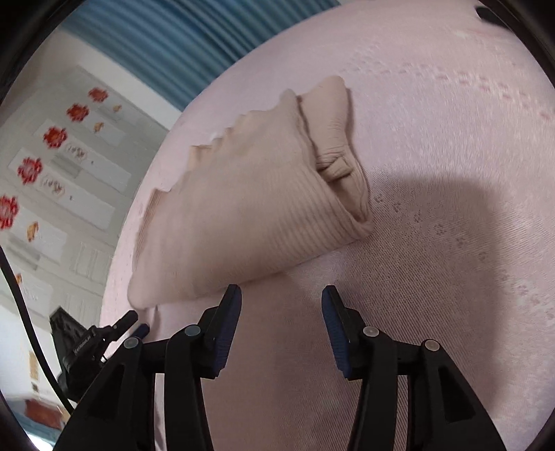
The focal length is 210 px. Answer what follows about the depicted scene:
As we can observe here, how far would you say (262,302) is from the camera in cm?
15.3

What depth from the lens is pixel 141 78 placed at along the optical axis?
1363 mm

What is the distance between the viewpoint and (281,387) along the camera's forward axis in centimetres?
11.3

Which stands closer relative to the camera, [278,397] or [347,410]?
[347,410]

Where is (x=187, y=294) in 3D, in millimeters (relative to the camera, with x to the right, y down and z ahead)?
(-97, 60, 198)

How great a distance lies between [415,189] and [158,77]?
2413 millimetres

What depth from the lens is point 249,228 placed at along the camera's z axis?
154mm

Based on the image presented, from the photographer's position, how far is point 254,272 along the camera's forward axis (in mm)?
156

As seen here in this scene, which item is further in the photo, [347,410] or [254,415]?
[254,415]

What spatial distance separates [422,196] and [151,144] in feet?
8.07

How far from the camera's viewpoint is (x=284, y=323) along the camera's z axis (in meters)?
0.13

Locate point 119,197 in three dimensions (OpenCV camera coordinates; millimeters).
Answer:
(-1368, -319, 1401)

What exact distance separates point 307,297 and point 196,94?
231.9 centimetres

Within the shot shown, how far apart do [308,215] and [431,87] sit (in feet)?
0.63

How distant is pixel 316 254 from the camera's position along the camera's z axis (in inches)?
5.44

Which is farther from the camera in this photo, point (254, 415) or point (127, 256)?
point (127, 256)

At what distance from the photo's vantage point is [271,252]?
0.476ft
